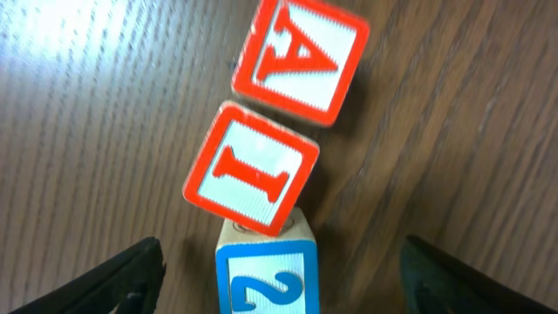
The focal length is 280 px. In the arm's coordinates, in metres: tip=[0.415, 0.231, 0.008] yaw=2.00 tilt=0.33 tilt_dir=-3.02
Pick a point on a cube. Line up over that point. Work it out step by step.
Cube: at (266, 265)
Spot straight below the gripper: (275, 259)
Gap right in the image ≈ -0.004 m
Gap up in the image ≈ 0.004 m
Image right, in the arm's axes = (cos(yaw), sin(yaw)) = (cos(2.00), sin(2.00)) = (-0.416, 0.909)
Image up, in the arm's axes = (-sin(yaw), cos(yaw)) = (-0.909, -0.416)
Move = gap right × image right + gap up × image up = -0.004 × (-0.416, 0.909) + 0.004 × (-0.909, -0.416) = (-0.002, -0.005) m
Goal = tip + move = (0.415, 0.231) + (-0.002, -0.005) = (0.413, 0.226) m
Distance to move = √((-0.002)² + (-0.005)²) = 0.005 m
Lined up to begin with (within 0.02 m)? 0.005 < 0.02, so yes
